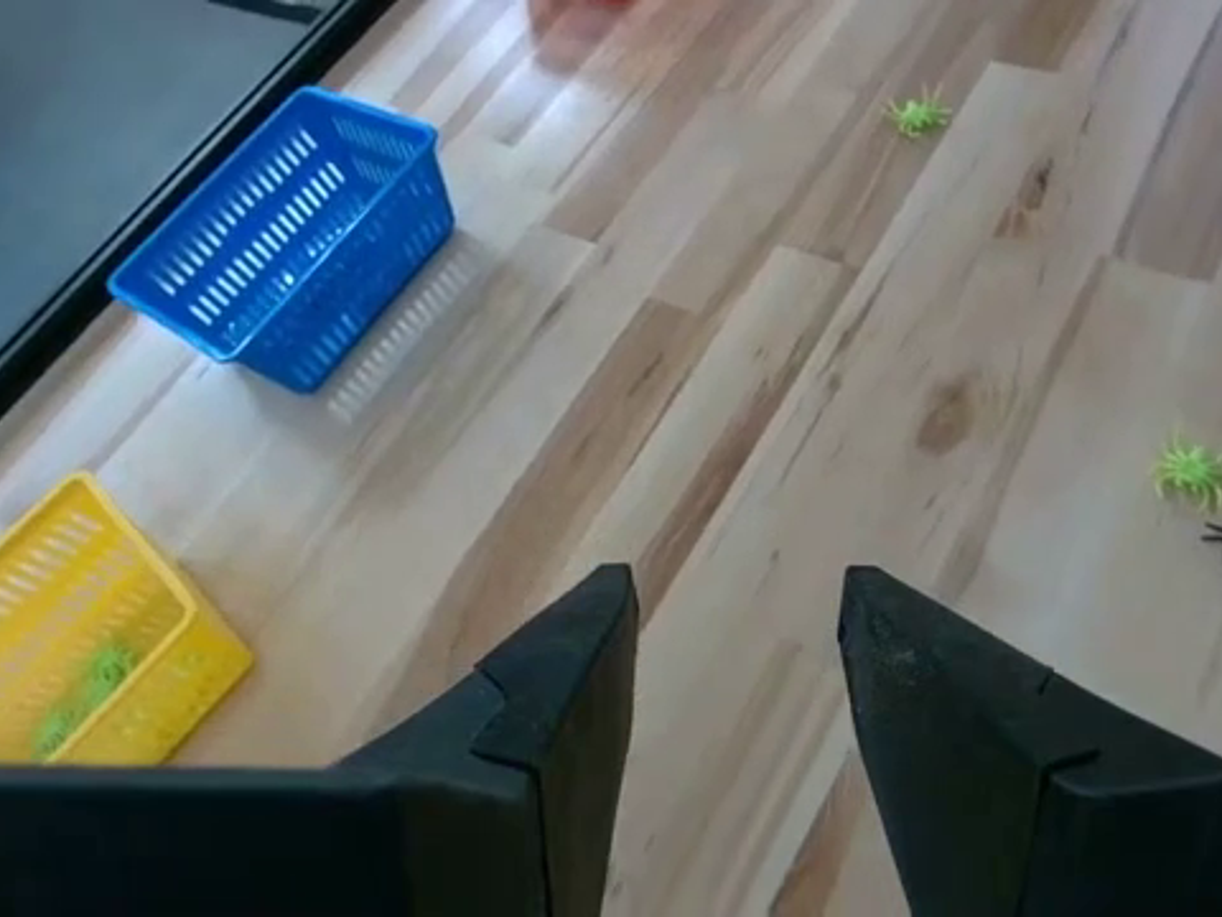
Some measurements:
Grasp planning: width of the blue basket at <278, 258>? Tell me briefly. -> Looks like 6.5 in.
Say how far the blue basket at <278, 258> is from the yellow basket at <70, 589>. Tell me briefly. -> Around 8.1 in.
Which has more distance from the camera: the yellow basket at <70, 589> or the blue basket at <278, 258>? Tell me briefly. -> Probably the blue basket.
